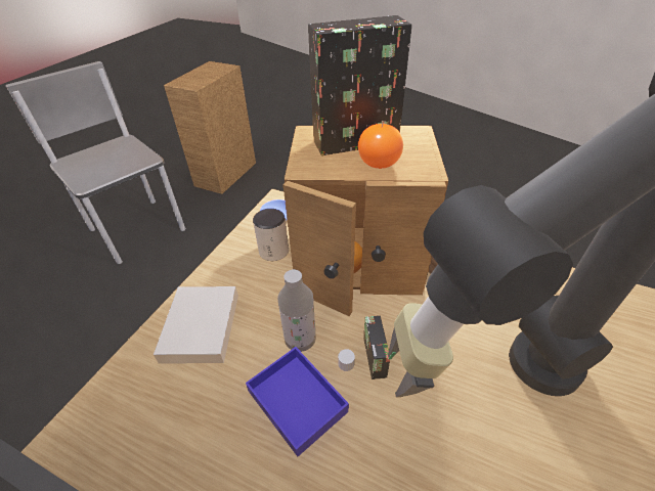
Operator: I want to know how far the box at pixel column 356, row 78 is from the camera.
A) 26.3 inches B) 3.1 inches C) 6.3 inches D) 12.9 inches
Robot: A
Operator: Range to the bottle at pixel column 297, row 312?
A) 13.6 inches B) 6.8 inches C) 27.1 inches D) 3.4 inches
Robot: C
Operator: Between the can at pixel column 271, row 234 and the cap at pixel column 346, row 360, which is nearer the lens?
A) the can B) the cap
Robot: B
